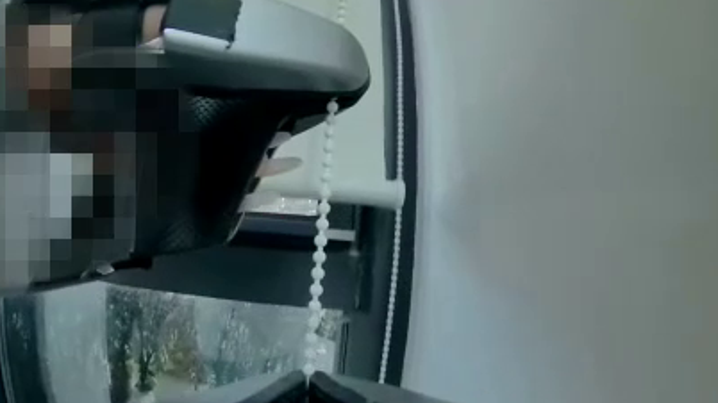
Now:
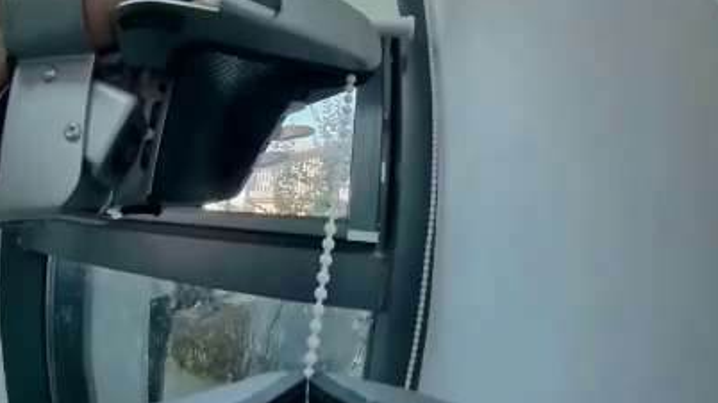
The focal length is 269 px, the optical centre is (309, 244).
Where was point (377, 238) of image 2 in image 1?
[353, 236]
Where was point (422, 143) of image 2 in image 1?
[404, 145]
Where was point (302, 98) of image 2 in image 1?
moved
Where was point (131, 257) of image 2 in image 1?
hidden
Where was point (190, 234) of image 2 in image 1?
hidden
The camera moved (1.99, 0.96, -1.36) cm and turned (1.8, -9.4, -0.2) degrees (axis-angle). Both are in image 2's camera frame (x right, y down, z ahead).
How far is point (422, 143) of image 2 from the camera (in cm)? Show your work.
Match in image 1: (404, 145)
Lens distortion: too large to triangulate
Depth by eye ~ 22.9 cm
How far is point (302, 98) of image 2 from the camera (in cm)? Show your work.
Match in image 1: it moved, so can't triangulate
Depth by eye ~ 13.0 cm
